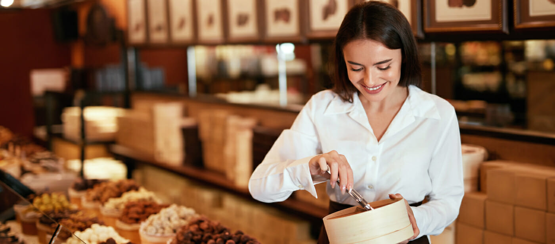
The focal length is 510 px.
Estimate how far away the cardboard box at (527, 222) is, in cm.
192.3
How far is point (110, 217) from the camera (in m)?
2.371
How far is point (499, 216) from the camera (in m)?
2.027
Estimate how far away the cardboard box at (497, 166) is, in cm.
213.7
